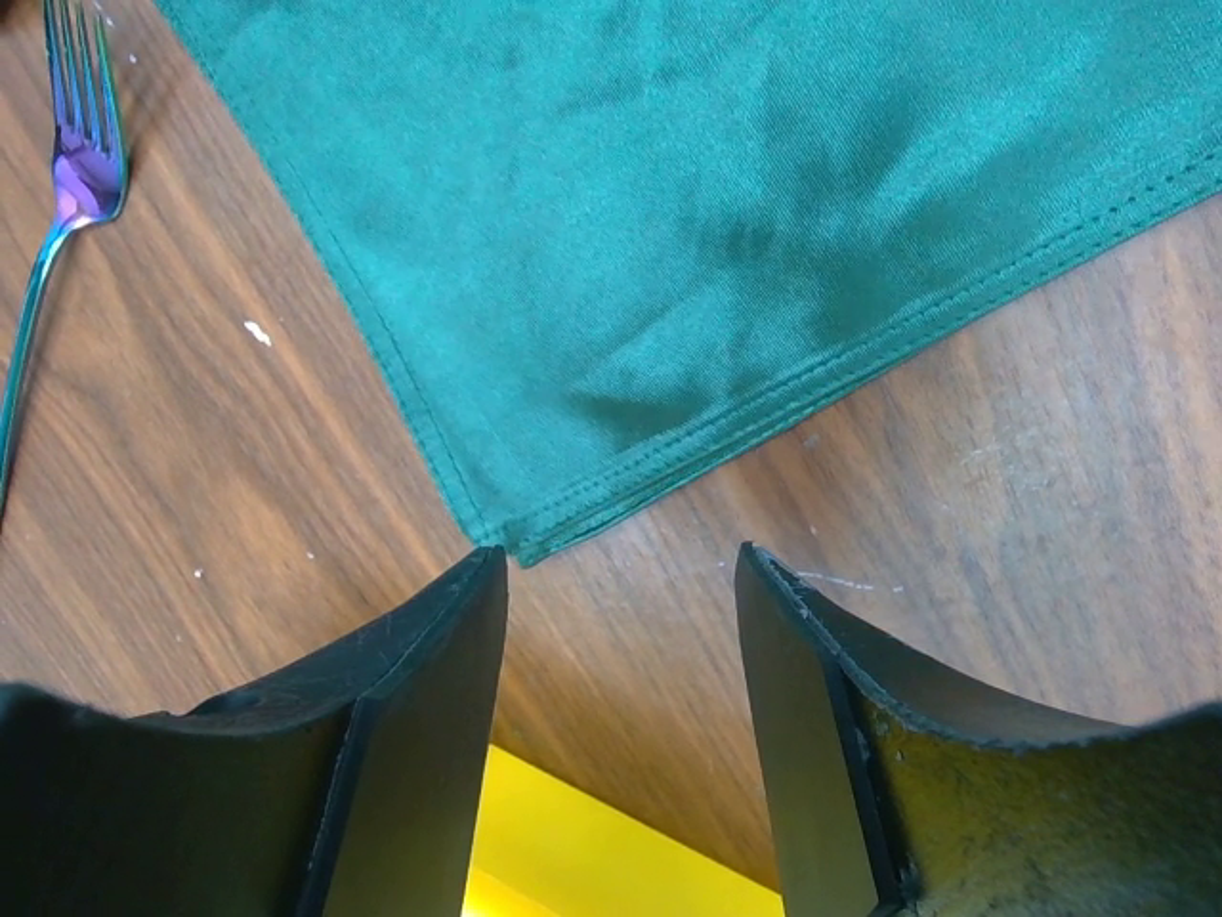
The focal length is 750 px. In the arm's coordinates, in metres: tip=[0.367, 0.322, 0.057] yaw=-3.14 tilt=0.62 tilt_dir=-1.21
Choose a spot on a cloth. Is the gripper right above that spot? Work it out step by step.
Cloth: at (621, 234)
Spot straight below the gripper: (661, 494)
Offset right in the image: about -0.011 m
Offset up in the image: about 0.062 m
Image right, in the arm's axes = (cos(yaw), sin(yaw)) = (cos(-3.14), sin(-3.14)) = (-1.000, -0.002)
Image up, in the arm's axes = (-sin(yaw), cos(yaw)) = (0.002, -1.000)
Move = offset right * image right + offset up * image up = -0.011 * (-1.000, -0.002) + 0.062 * (0.002, -1.000) = (0.011, -0.062) m
Goal = tip + move = (0.367, 0.322) + (0.011, -0.062) = (0.378, 0.260) m
Length of the move = sqrt(0.011^2 + (-0.062)^2) = 0.063 m
Lined up (within 0.02 m)? 0.063 >= 0.02, so no
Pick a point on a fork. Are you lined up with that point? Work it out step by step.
Fork: at (90, 151)
Spot straight below the gripper: (661, 494)
Offset right in the image: about -0.158 m
Offset up in the image: about 0.083 m
Image right, in the arm's axes = (cos(yaw), sin(yaw)) = (cos(-3.14), sin(-3.14)) = (-1.000, -0.002)
Image up, in the arm's axes = (-sin(yaw), cos(yaw)) = (0.002, -1.000)
Move = offset right * image right + offset up * image up = -0.158 * (-1.000, -0.002) + 0.083 * (0.002, -1.000) = (0.158, -0.083) m
Goal = tip + move = (0.367, 0.322) + (0.158, -0.083) = (0.525, 0.239) m
Length of the move = sqrt(0.158^2 + (-0.083)^2) = 0.178 m
Lined up (within 0.02 m)? 0.178 >= 0.02, so no
